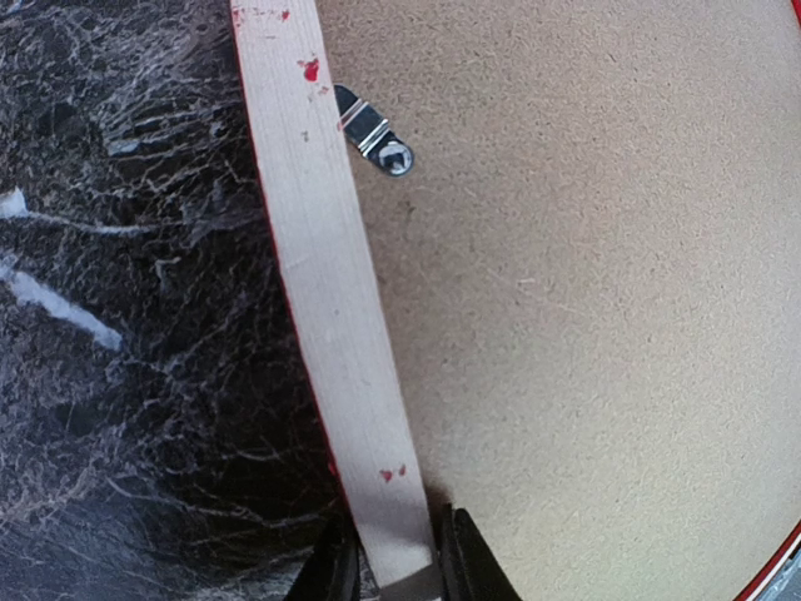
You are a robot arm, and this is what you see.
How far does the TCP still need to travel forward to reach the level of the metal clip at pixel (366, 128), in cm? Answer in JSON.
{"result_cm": 2.9}
